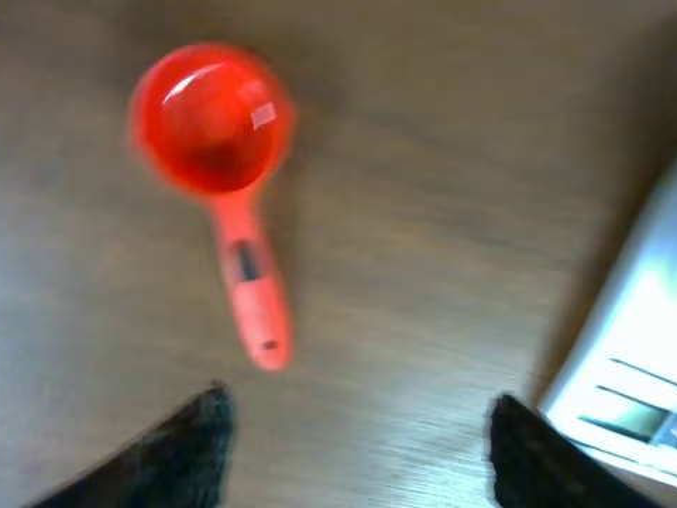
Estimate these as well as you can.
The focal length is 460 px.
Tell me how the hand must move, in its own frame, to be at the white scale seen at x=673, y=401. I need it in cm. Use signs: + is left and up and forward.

[-18, -12, 13]

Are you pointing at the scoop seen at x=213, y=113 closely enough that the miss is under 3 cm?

Nope.

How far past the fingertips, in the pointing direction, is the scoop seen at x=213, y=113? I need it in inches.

6

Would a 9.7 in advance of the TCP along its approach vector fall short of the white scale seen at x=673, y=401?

Nope.

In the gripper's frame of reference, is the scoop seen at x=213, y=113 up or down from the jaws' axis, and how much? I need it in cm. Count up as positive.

4

